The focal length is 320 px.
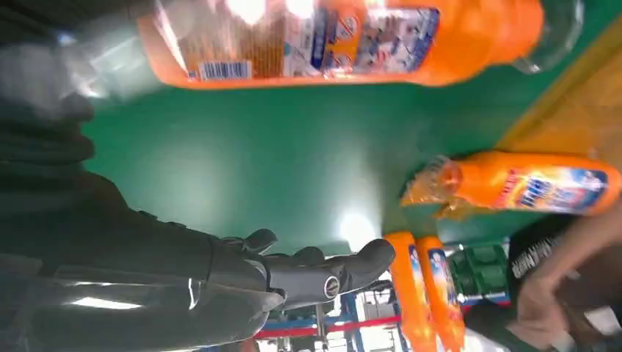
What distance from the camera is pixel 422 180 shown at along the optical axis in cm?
48.9

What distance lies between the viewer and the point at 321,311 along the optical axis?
7.723 ft

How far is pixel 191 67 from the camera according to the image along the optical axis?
18.8 centimetres

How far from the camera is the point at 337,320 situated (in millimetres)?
2440

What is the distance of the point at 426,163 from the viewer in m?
0.460

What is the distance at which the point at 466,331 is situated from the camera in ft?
2.402

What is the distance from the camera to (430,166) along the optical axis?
460mm

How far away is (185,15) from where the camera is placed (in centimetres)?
16.3

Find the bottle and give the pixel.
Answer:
(331, 44)
